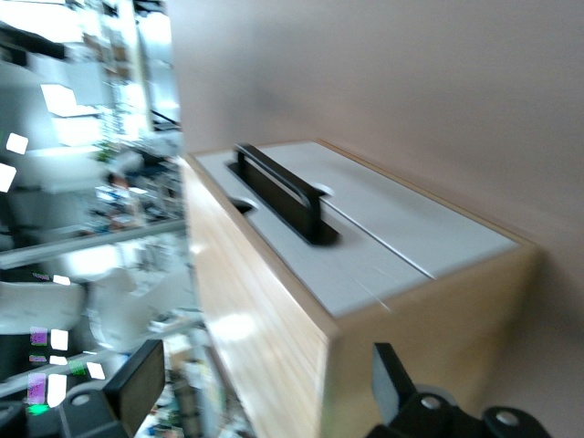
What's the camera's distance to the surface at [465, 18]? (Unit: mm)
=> about 296 mm
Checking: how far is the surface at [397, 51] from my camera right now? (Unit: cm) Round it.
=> about 37 cm
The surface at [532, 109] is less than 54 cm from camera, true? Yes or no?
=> yes
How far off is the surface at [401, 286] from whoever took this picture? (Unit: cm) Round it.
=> about 23 cm
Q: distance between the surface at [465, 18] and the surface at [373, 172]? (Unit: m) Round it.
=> about 0.17 m
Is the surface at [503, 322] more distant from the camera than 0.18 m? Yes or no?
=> yes
